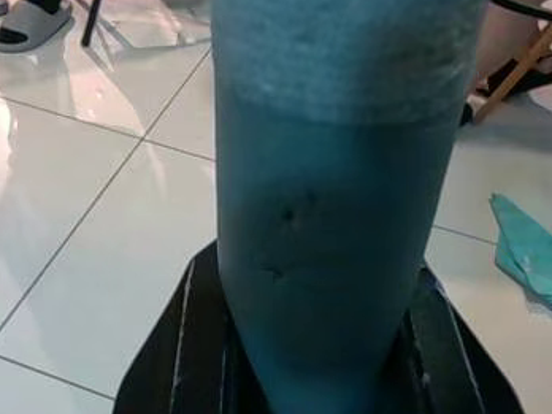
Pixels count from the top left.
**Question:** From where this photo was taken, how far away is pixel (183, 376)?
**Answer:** Close to 0.071 meters.

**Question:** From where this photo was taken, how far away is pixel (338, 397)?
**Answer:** Close to 0.074 meters.

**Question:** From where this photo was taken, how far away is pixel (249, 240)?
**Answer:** Close to 0.064 meters.

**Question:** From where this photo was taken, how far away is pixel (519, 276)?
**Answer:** Close to 1.300 meters.

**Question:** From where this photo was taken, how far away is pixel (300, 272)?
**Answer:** Close to 0.063 meters.

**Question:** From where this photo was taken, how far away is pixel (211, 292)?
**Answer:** Close to 0.082 meters.

